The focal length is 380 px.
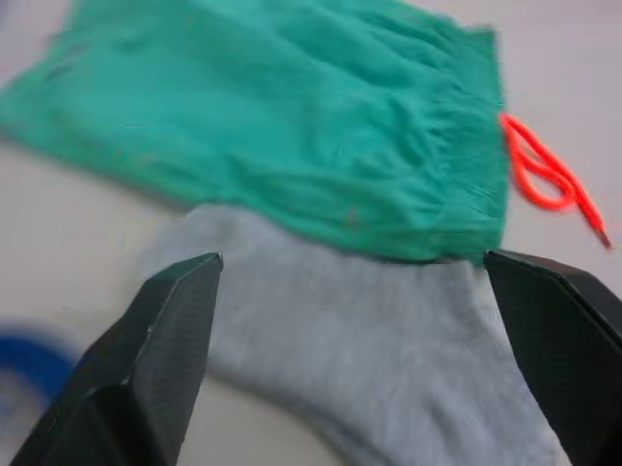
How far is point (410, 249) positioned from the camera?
7.78 inches

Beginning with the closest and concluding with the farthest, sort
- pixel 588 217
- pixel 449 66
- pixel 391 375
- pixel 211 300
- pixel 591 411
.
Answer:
pixel 591 411 < pixel 211 300 < pixel 391 375 < pixel 588 217 < pixel 449 66

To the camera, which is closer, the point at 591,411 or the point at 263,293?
the point at 591,411

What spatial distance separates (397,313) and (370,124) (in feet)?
0.466

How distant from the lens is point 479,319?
0.541ft

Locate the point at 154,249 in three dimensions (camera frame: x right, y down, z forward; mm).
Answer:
(-80, 10, 197)

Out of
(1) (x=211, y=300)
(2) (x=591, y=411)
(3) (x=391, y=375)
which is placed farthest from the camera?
(3) (x=391, y=375)

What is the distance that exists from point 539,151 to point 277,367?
21.0 centimetres

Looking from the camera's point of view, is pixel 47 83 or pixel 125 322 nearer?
pixel 125 322

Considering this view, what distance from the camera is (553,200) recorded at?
0.223 metres

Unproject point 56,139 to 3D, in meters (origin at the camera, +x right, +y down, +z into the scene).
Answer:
(-0.166, -0.060, 0.250)

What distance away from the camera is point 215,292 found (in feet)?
0.313

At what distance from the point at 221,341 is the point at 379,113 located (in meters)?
0.185

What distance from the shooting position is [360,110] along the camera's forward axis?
26.8 centimetres

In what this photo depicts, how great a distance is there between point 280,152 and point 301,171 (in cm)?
2.8

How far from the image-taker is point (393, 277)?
182mm

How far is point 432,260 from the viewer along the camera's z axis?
19.6cm

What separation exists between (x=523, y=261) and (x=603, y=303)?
20 millimetres

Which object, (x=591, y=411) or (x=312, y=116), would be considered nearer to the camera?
(x=591, y=411)

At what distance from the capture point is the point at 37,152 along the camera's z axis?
0.796ft

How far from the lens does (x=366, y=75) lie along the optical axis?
29.6 centimetres

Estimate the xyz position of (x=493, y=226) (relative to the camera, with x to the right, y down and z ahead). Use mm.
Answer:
(97, -2, 203)

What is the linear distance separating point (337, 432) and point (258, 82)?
24.1cm
